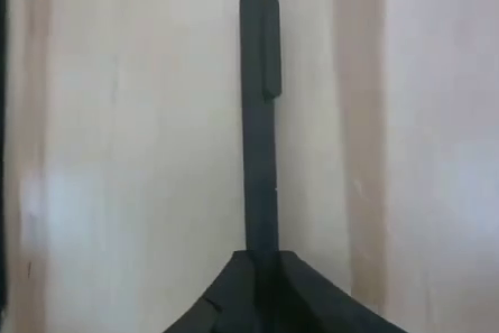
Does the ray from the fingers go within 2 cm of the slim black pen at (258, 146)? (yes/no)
No.
